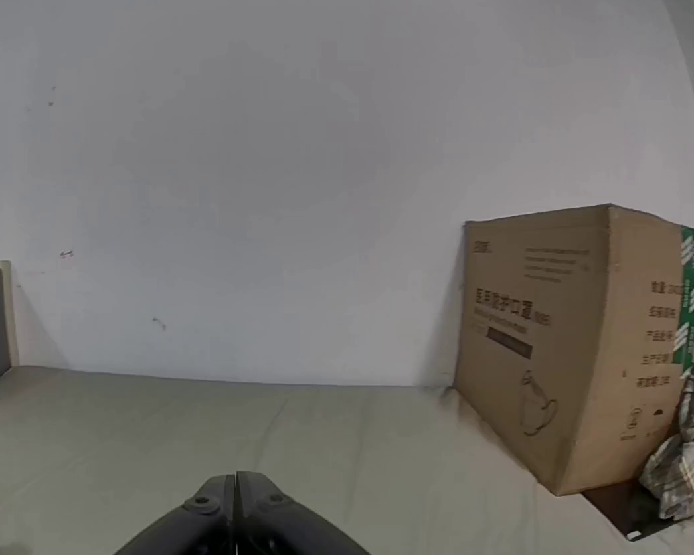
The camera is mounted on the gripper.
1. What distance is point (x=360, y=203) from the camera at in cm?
108.3
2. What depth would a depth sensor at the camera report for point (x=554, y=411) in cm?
63.8
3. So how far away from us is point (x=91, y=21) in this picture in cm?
92.3
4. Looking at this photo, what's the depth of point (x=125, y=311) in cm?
101.6
